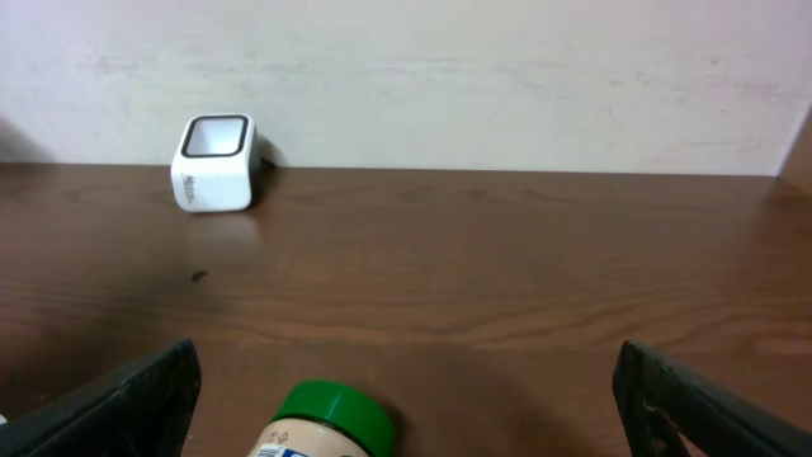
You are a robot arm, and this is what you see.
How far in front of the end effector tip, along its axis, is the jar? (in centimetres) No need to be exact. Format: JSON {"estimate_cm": 7}
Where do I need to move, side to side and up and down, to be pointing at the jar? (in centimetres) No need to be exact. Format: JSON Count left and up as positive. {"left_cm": 3, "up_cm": -9}
